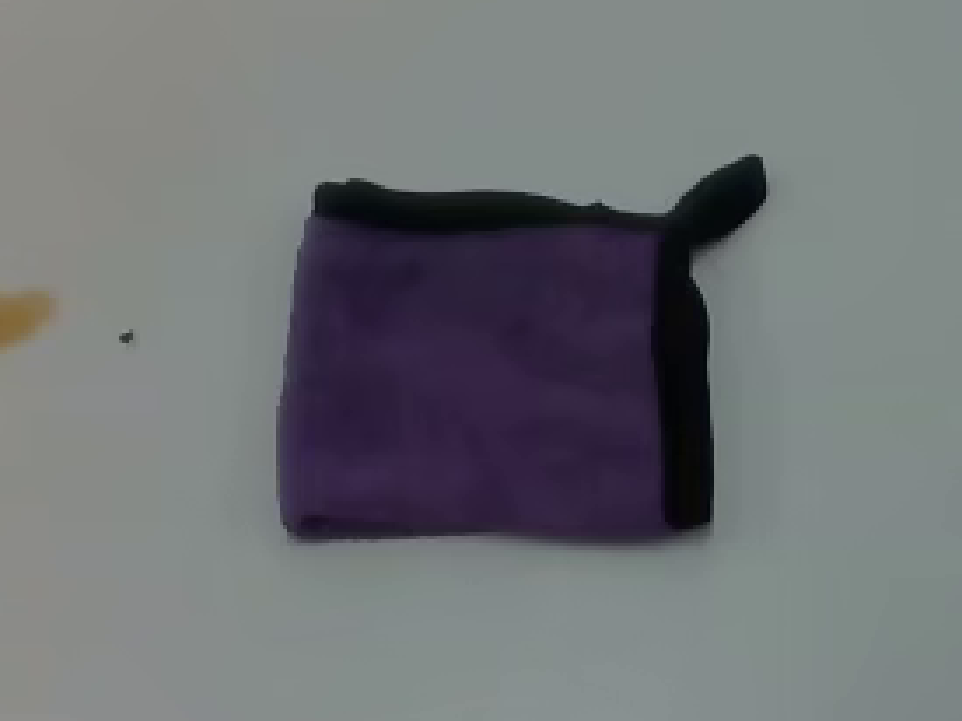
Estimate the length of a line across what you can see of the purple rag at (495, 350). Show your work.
True span ≈ 11.2 cm
Opposite edges: (288, 350), (704, 350)
Span in the image = 704 - 288 = 416 px
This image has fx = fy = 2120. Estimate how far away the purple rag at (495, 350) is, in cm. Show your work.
Depth = focal length · true span / span in the image = 2120 · 11.2 / 416 = 57.1 cm
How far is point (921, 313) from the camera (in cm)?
59.4
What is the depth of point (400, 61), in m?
0.645
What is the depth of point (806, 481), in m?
0.564
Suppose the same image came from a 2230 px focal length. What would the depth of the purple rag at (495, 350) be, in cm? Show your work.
Depth = focal length · true span / span in the image = 2230 · 11.2 / 416 = 60.0 cm
